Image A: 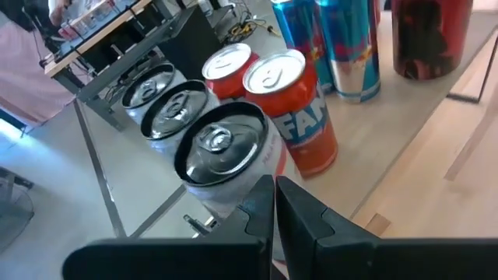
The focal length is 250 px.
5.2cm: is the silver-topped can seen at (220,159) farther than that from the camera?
Yes
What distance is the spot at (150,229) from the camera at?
165.4cm
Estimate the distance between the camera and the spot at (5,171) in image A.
262.3cm
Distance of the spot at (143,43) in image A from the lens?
234.0cm
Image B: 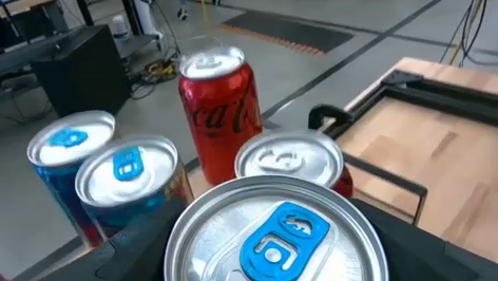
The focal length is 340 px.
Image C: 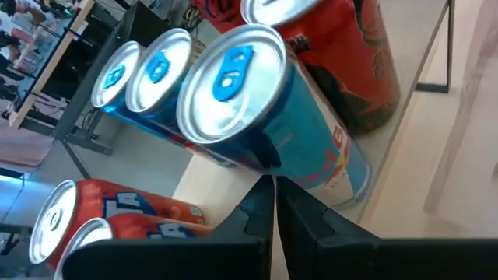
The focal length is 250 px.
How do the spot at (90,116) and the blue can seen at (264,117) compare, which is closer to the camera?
The blue can seen at (264,117)
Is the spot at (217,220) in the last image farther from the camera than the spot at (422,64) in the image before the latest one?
No
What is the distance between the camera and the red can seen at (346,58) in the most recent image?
12.0cm
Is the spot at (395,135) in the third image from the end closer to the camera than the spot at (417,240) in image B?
No
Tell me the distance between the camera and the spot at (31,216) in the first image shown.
236.2cm
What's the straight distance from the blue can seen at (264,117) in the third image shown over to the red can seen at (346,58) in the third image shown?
6.3cm
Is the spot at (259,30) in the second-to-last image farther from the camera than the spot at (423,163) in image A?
Yes
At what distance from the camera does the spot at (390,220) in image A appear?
33.8cm
